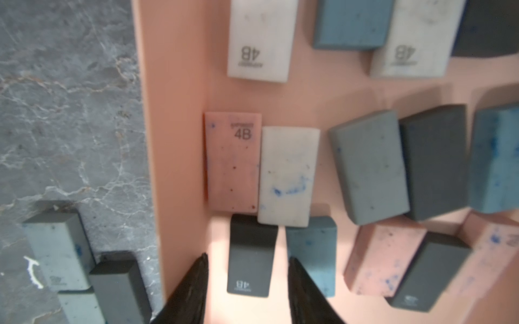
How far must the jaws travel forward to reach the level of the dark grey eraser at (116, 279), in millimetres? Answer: 6
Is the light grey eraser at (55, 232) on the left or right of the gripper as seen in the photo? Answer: left
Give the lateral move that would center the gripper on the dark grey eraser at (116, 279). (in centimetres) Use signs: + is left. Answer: 8.2
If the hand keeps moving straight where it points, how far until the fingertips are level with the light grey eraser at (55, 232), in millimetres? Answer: 12
